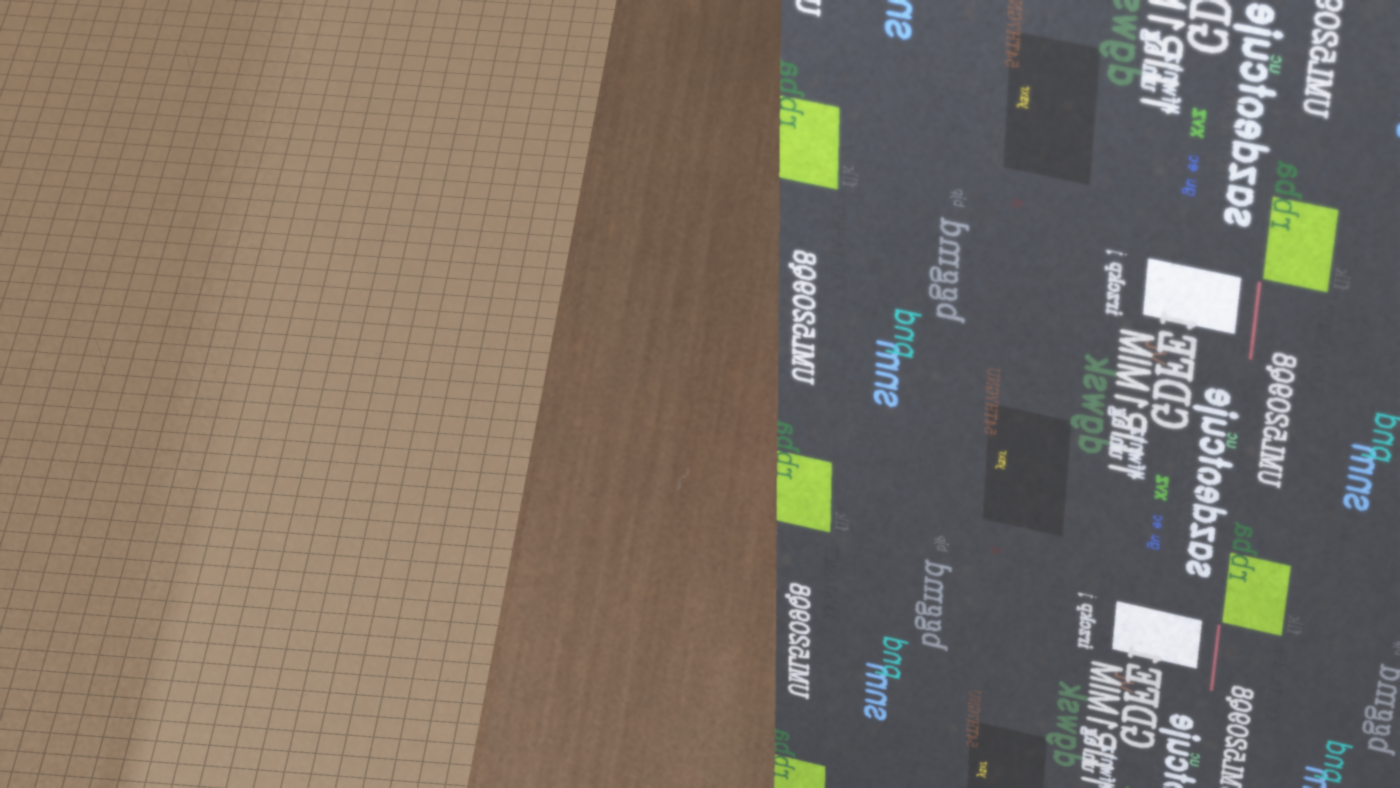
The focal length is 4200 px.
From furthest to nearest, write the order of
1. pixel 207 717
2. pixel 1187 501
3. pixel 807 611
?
pixel 207 717 → pixel 807 611 → pixel 1187 501

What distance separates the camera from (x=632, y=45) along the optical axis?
1.04m

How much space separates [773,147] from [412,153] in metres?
1.08

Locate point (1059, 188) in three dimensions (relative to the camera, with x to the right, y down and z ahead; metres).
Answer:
(0.058, -0.033, 0.682)

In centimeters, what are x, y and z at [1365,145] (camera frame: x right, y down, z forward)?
(10.4, -3.9, 65.6)

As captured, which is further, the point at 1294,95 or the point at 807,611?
the point at 807,611

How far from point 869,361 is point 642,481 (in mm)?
213

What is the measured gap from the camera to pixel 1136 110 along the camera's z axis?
66.6 cm

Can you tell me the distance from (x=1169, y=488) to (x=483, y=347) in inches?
49.96

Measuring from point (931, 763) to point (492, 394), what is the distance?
117.4 centimetres

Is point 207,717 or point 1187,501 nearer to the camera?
point 1187,501

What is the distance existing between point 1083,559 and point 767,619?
17.0 cm

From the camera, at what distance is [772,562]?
0.91 metres

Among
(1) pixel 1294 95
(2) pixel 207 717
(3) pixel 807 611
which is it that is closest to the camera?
(1) pixel 1294 95

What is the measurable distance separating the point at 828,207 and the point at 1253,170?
75 mm

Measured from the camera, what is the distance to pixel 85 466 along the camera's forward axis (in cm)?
192.2

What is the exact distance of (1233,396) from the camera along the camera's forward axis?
2.302 ft

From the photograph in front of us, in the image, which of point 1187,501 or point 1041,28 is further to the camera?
point 1187,501

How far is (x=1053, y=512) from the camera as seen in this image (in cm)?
73.4

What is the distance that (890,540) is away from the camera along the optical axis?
75.2 centimetres

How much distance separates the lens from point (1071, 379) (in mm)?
711

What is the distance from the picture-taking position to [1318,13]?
64.1cm

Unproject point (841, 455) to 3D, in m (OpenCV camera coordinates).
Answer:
(0.025, 0.011, 0.741)
